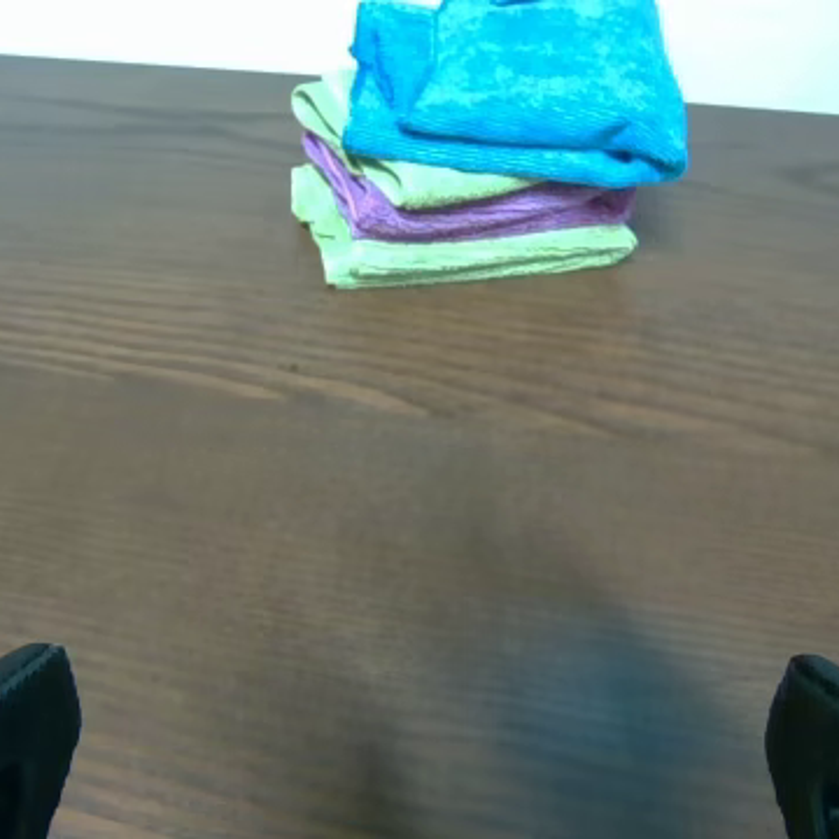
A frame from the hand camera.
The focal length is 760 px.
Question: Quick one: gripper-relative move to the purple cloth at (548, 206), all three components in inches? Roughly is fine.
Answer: right 2, up 0 and forward 12

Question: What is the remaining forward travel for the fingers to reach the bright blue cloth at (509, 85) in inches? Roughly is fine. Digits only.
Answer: 11

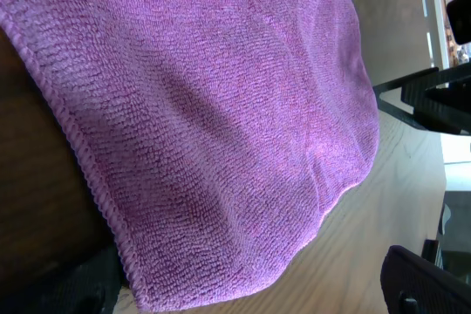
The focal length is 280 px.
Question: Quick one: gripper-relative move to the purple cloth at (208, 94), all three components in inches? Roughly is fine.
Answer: left 1, up 2 and forward 2

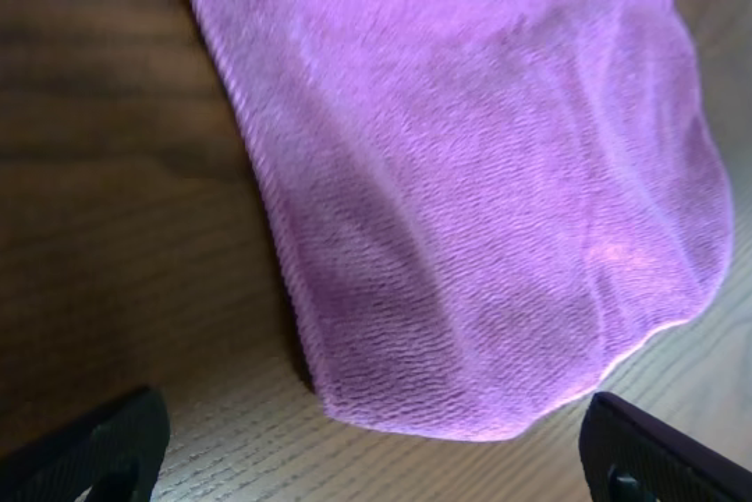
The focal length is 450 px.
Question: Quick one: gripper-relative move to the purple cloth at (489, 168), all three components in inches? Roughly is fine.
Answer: right 2, up 1 and forward 4

